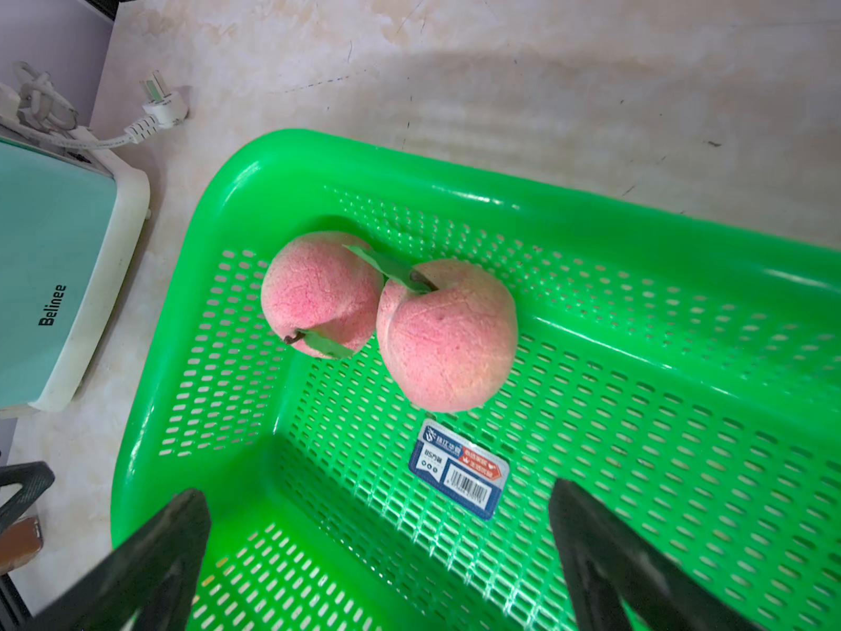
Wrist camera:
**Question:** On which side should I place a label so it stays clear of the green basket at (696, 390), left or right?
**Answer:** left

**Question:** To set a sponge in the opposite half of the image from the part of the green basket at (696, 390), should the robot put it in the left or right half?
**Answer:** left

